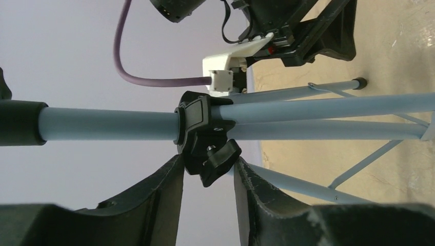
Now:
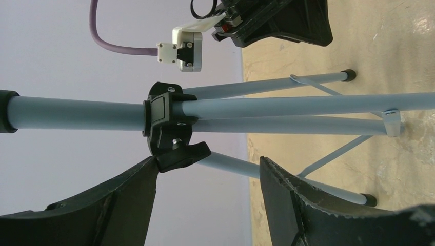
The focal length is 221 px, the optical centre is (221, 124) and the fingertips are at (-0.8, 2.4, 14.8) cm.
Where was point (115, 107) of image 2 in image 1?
[147, 115]
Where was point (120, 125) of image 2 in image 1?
[152, 133]
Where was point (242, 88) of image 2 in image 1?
[267, 96]
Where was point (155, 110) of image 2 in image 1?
[190, 115]
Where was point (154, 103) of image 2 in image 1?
[189, 109]
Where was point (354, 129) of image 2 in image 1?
[384, 134]
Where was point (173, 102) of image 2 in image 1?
[210, 105]
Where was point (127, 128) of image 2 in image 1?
[159, 138]
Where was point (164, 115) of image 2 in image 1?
[203, 118]
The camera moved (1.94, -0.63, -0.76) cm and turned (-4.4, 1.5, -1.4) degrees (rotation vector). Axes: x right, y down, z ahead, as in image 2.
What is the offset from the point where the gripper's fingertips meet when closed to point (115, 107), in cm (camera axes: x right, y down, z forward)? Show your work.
Match in image 1: (147, 115)
Lens distortion: small
With the camera's turn undone = (147, 115) rotated by (4.4, -1.5, 1.4) degrees = (140, 96)
Disparity in x = 140 - 115 = 25 px
Pixels from centre = 140 - 221 = -81 px
Depth = (focal length · move right - pixels from centre · move ahead) / disparity = (221 · 1.94 - (-81) · (-0.76)) / 25 = (428.74 - 61.56) / 25 = 367.18 / 25 = 14.7 cm
Right of the camera = (x - centre x) · depth / focal length = (115 - 221) · 14.7 / 221 = -7.1 cm
Down from the camera = (y - centre y) · depth / focal length = (107 - 124) · 14.7 / 221 = -1.1 cm
Offset = (right, down, depth) - fingertips = (-7.1, -1.1, 14.7) - (-0.8, 2.4, 14.8) = (-6.3, -3.5, -0.1) cm
Between the fingers? no
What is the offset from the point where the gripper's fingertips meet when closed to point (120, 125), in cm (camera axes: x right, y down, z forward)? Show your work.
Match in image 1: (152, 133)
Lens distortion: small
With the camera's turn undone = (152, 133) rotated by (4.4, -1.5, 1.4) degrees = (146, 114)
Disparity in x = 146 - 120 = 26 px
Pixels from centre = 146 - 221 = -75 px
Depth = (focal length · move right - pixels from centre · move ahead) / disparity = (221 · 1.94 - (-75) · (-0.76)) / 26 = (428.74 - 57) / 26 = 371.74 / 26 = 14.3 cm
Right of the camera = (x - centre x) · depth / focal length = (120 - 221) · 14.3 / 221 = -6.5 cm
Down from the camera = (y - centre y) · depth / focal length = (125 - 124) · 14.3 / 221 = 0.1 cm
Offset = (right, down, depth) - fingertips = (-6.5, 0.1, 14.3) - (-0.8, 2.4, 14.8) = (-5.7, -2.3, -0.5) cm
Between the fingers? no
